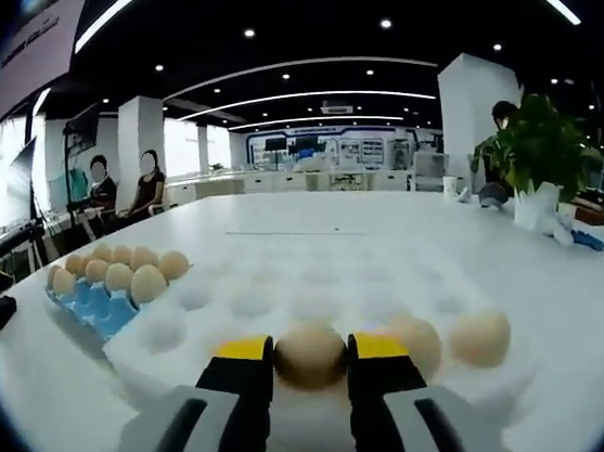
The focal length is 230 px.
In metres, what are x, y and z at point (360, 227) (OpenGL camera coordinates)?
(0.124, -0.002, -0.473)

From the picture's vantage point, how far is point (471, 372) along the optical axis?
0.079 m

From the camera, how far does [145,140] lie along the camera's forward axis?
3.437 meters

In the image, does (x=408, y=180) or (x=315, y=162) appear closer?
(x=408, y=180)

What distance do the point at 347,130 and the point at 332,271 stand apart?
6073mm

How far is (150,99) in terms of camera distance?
10.825 ft

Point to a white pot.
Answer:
(536, 209)

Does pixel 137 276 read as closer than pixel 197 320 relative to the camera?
No

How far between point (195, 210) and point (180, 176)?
5432 millimetres

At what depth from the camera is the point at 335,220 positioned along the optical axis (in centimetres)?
53.7

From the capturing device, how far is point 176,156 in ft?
16.729

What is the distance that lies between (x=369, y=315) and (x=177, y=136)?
21.003ft

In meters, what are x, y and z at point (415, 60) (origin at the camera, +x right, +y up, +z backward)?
(1.957, 2.934, -2.851)

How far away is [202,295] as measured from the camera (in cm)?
18.5

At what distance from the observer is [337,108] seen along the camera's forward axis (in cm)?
536.1

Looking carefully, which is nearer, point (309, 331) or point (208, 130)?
point (309, 331)

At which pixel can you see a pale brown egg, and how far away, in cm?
[310,353], 9.4 cm

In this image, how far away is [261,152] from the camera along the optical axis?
6081 millimetres

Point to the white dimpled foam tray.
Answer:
(286, 296)

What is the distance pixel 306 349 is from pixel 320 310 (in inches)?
2.68
